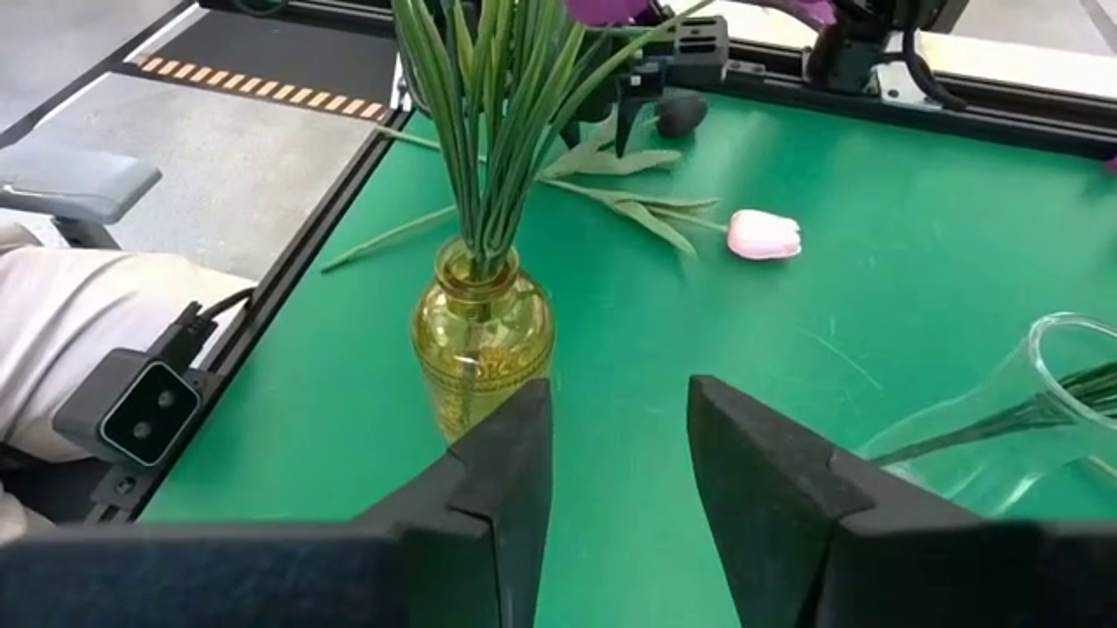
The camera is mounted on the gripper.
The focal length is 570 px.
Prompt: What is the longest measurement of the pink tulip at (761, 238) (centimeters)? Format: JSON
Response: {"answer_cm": 5.0}

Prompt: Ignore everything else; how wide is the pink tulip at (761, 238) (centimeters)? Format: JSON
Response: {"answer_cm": 3.3}

